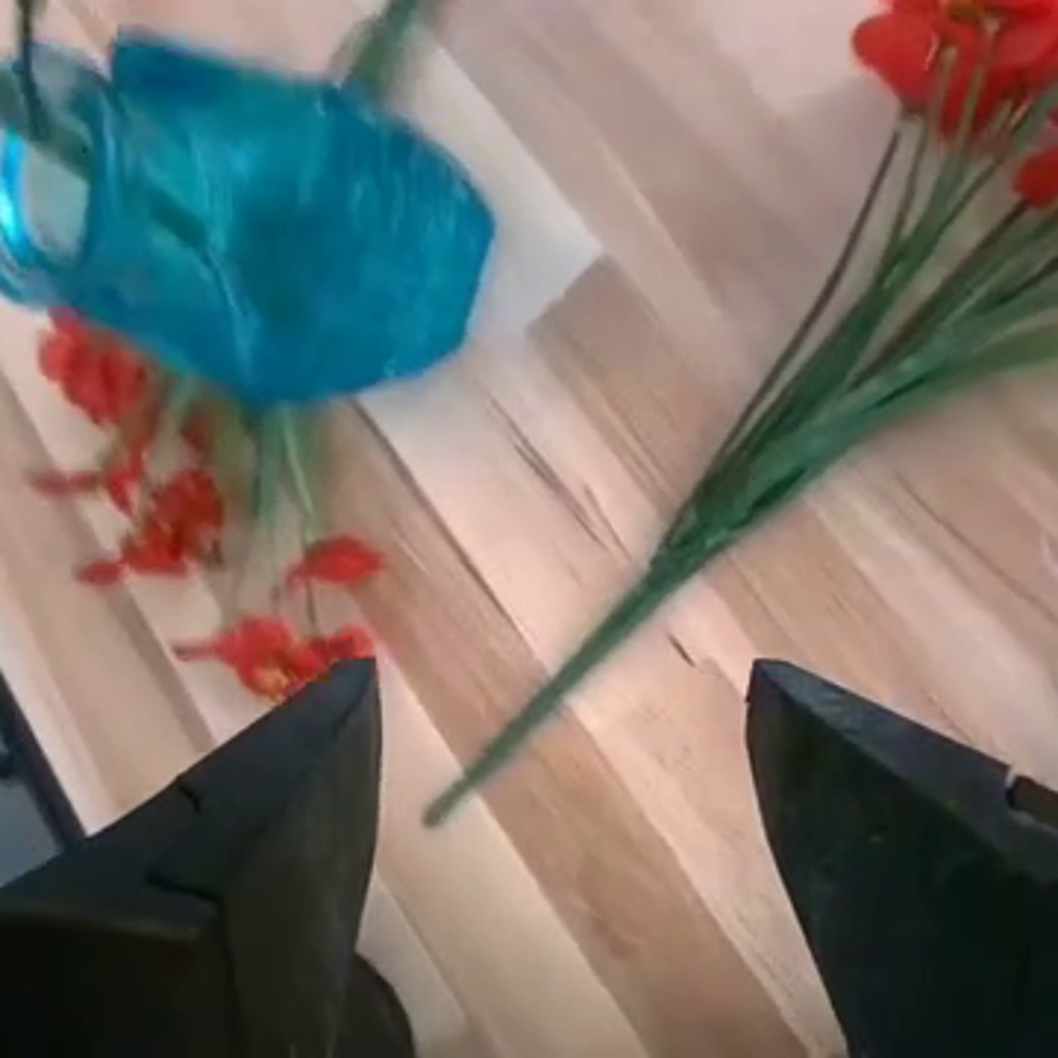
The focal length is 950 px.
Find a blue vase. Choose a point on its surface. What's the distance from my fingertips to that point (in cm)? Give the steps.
Where the fingertips would meet: pixel (581, 692), depth: about 10.9 cm
Blue vase: pixel (315, 295), depth: about 20.0 cm
Ahead = object depth - fingertip depth = 20.0 - 10.9 = 9.1 cm
Right of the fingertips: about -4.7 cm
Down from the fingertips: about -6.8 cm
Distance = sqrt(ahead^2 + right^2 + down^2) = sqrt(9.1^2 + (-4.7)^2 + (-6.8)^2) = 12.3 cm
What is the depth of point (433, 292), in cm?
23.7
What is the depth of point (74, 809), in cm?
39.9
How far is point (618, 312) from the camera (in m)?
0.250
